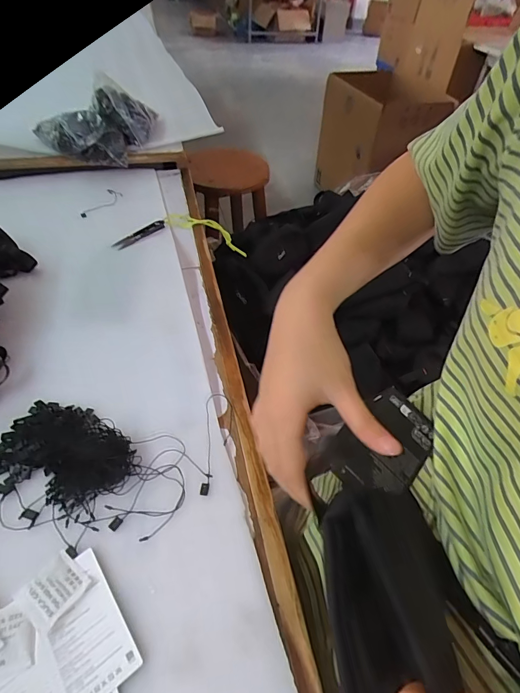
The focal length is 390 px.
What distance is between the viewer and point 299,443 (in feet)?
0.910

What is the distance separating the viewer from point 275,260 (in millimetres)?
800

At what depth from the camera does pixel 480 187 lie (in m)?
0.270

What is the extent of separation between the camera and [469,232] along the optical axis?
32.1cm

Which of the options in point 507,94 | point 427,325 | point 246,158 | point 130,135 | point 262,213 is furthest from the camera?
point 262,213

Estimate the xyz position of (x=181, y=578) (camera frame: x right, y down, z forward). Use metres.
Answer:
(-0.059, 0.174, 0.295)

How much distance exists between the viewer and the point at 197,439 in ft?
1.231

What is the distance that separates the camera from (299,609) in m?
0.295

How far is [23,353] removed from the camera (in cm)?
43.4

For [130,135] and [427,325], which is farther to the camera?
[427,325]

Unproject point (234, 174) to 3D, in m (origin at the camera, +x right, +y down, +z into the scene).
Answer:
(-0.072, -0.487, 1.113)

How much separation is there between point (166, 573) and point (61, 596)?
0.239 feet

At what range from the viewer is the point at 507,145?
0.229 m

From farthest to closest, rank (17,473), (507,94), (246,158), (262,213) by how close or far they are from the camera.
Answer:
(262,213) → (246,158) → (17,473) → (507,94)

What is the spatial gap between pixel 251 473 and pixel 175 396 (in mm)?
113

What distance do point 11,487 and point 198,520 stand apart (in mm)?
164

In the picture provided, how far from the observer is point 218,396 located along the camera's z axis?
0.407 meters

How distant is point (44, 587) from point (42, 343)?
0.259 m

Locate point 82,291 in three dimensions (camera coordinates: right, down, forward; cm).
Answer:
(-22.8, -7.1, 50.6)

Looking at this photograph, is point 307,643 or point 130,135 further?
point 130,135

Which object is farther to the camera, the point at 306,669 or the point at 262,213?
the point at 262,213

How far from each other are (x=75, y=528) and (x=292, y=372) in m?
0.216

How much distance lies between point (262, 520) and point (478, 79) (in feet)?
8.658
